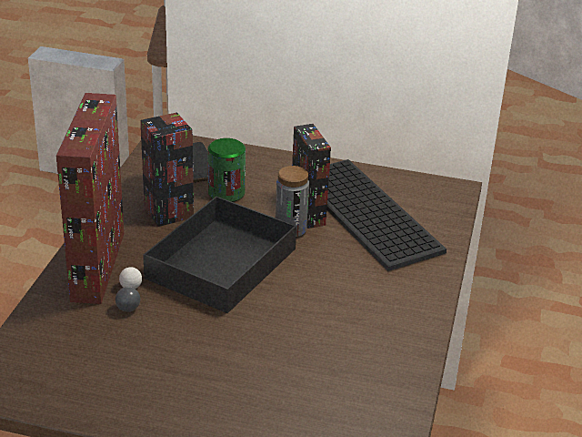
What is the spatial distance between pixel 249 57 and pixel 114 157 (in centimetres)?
59.9

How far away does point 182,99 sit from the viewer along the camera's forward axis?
2521 mm

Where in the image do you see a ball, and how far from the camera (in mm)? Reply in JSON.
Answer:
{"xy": [130, 278], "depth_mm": 1900}

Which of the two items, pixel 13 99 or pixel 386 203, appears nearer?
pixel 386 203

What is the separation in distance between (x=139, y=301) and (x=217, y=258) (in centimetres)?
20.2

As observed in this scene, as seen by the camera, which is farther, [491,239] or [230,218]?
[491,239]

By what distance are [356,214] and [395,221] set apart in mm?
77

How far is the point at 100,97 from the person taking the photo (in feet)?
6.193

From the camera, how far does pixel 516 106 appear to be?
408.3 cm

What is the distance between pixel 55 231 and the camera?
3302 mm

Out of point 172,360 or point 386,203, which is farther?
point 386,203

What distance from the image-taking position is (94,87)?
3.352m

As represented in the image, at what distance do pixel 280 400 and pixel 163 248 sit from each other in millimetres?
410

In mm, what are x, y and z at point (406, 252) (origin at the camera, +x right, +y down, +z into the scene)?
(213, 63, 2021)

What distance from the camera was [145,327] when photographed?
72.52 inches

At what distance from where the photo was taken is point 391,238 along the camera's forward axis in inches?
80.93

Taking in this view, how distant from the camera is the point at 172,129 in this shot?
200.4 cm

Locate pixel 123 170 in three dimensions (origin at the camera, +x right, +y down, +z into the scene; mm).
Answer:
(-346, -99, 2253)
